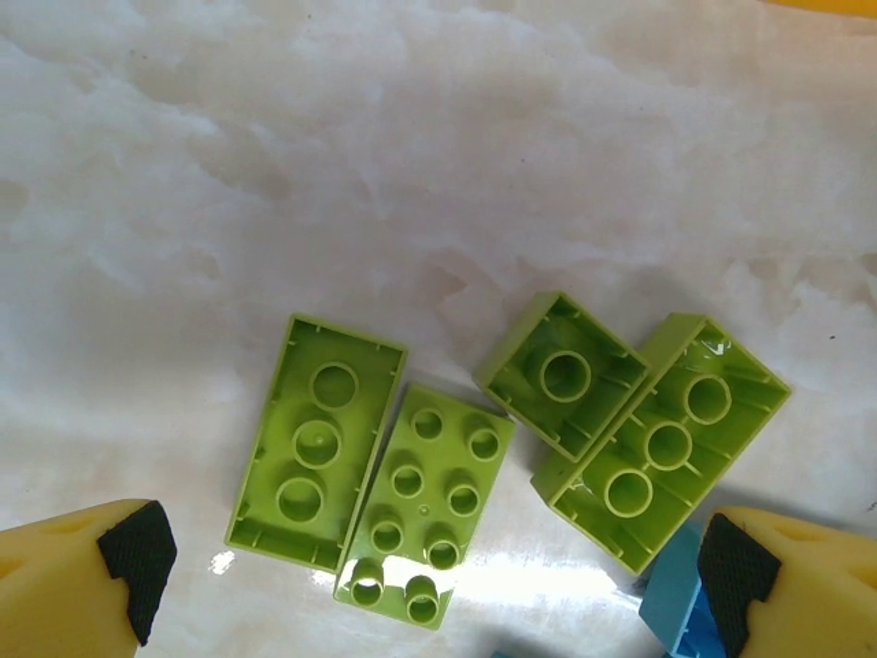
(1) Looking at the picture, are the fingertips to the right or to the left of the blue lego @ (674, 609)? Return JSON.
Solution: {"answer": "left"}
(2) For the green brick @ (336, 377), the stationary target, which direction must the blue lego @ (674, 609) be moved horizontally in the image? Return JSON.
Solution: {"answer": "left"}
(3) If the small green lego @ (707, 396) moves right, does it get farther from the gripper? Return JSON.
Solution: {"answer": true}
(4) Which direction in the image, down or up, should the green brick @ (336, 377) be moved toward the blue lego @ (674, 609)? Return JSON.
Solution: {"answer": "down"}
(5) Up or down in the image: which way must the blue lego @ (674, 609) move to reach the small green lego @ (707, 396)? Return JSON.
Solution: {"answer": "up"}
